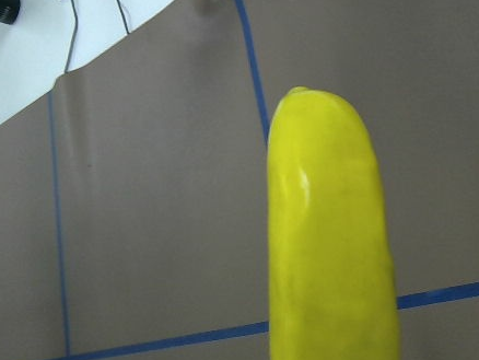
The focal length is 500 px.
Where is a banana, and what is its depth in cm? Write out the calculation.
Location: (334, 316)
Endpoints: (269, 249), (389, 247)
Apparent size = sqrt((389 - 269)^2 + (249 - 247)^2) = 120 px
Physical size: about 2.7 cm
Distance from the camera = focal length * physical size / apparent size = 500 * 2.7 / 120 = 11.2 cm
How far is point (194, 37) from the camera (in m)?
0.60
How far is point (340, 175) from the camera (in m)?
0.12
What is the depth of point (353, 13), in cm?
48.0
